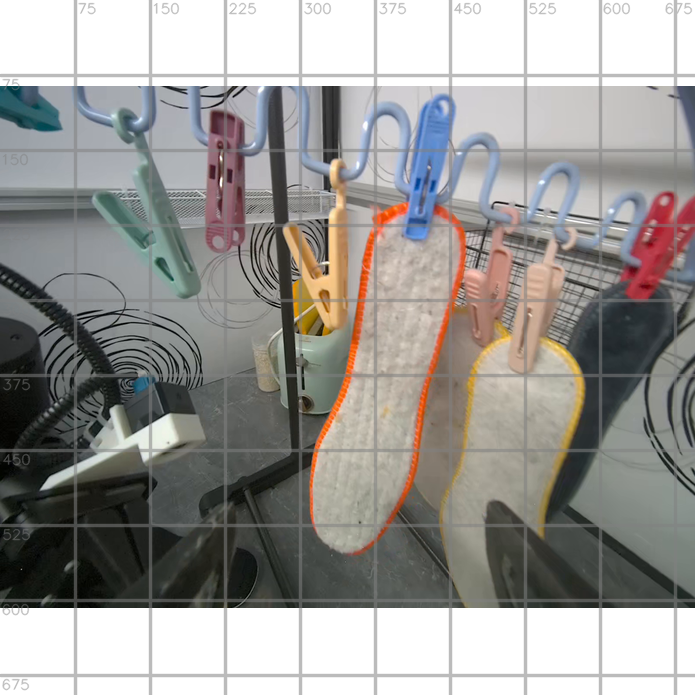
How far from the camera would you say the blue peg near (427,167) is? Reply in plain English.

It's about 135mm away.

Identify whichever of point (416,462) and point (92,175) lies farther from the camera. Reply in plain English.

Point (92,175) is further.

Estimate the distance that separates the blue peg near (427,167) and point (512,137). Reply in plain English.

I get 426mm.

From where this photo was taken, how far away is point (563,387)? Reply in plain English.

I'd estimate 148mm.

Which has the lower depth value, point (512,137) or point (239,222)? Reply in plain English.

It looks like point (239,222) is nearer.

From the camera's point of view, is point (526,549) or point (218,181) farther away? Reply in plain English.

Point (218,181) lies farther out.

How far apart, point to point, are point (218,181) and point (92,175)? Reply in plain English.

Straight line: 585mm.

